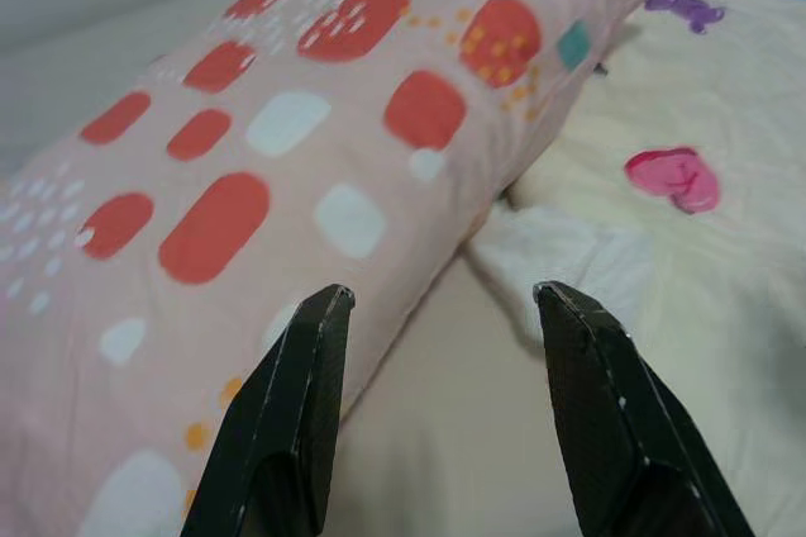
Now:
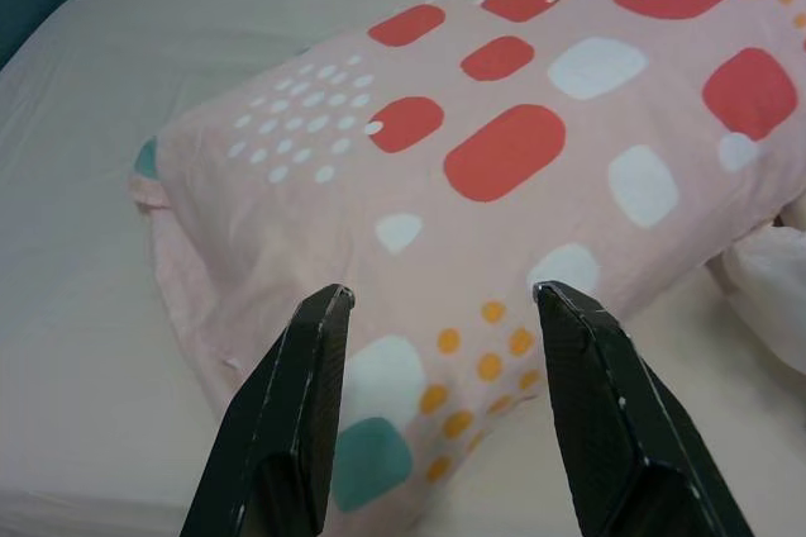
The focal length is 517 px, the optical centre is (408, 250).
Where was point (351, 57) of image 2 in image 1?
[60, 166]
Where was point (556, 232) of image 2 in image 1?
[278, 290]
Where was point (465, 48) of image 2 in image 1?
[169, 130]
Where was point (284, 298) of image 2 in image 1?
[17, 450]
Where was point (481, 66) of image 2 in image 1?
[185, 145]
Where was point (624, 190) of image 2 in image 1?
[333, 230]
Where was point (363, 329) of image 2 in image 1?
[108, 454]
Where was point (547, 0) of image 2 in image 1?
[240, 65]
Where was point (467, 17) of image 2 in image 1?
[171, 97]
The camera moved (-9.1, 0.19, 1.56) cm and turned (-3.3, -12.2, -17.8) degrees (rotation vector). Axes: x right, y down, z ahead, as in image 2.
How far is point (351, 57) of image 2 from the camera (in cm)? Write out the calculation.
Match in image 1: (60, 166)
Lens distortion: small
With the camera's turn undone = (60, 166) rotated by (3.3, 12.2, 17.8) degrees = (238, 68)
Parallax in x = 238 - 351 = -113 px
Pixels from centre = 238 - 408 = -170 px
Depth = (focal length * move right - pixels from centre * move ahead) / parallax = (517 * (-9.1) - (-170) * 1.56) / (-113) = (-4704.7 - (-265.2)) / (-113) = -4439.5 / (-113) = 39.3 cm
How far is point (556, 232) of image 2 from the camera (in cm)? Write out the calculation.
Match in image 1: (278, 290)
Lens distortion: small
With the camera's turn undone = (278, 290) rotated by (3.3, 12.2, 17.8) degrees = (388, 236)
Parallax in x = 388 - 556 = -168 px
Pixels from centre = 388 - 408 = -20 px
Depth = (focal length * move right - pixels from centre * move ahead) / parallax = (517 * (-9.1) - (-20) * 1.56) / (-168) = (-4704.7 - (-31.2)) / (-168) = -4673.5 / (-168) = 27.8 cm
